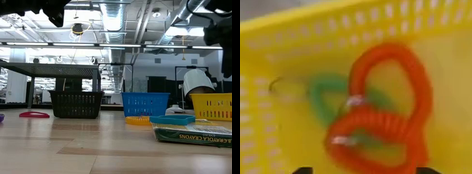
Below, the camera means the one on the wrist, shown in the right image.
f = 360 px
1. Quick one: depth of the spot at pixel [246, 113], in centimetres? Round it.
19 cm
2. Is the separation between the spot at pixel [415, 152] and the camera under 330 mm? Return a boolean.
true
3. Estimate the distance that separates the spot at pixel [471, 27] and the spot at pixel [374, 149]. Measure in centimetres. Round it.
9 cm
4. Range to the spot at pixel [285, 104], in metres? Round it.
0.22 m
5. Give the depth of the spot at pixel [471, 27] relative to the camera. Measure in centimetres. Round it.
20 cm
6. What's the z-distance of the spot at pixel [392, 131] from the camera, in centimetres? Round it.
19 cm
